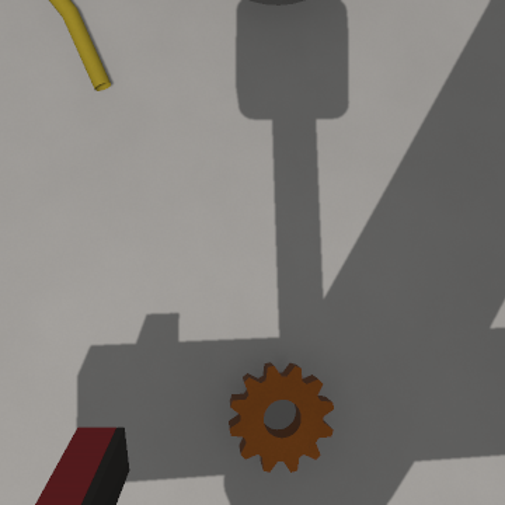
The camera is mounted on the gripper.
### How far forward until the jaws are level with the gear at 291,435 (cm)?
Approximately 5.2 centimetres.

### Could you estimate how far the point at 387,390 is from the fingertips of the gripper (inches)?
It measures 3.4 inches.

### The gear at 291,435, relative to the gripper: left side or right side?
My answer: left.

